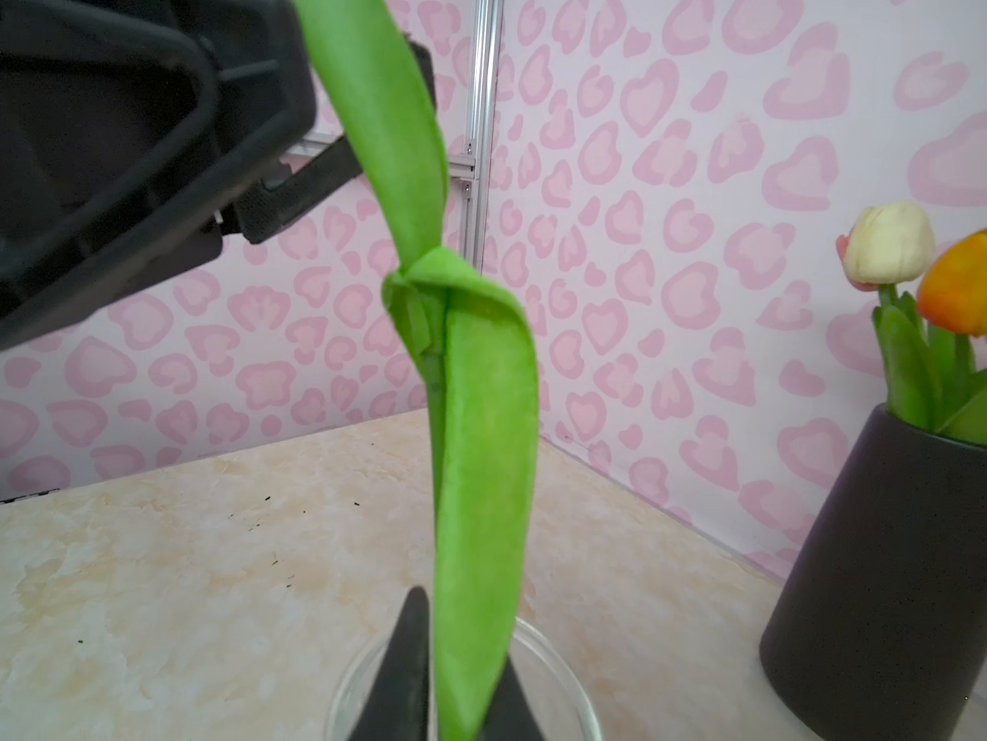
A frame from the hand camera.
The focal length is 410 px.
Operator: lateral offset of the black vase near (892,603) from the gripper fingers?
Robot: Lining my fingers up with the black vase near (892,603) takes a sideways move of 27.3cm right.
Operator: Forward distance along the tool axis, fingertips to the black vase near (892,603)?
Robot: For the fingertips to be even with the black vase near (892,603), the arm must advance 10.0cm.
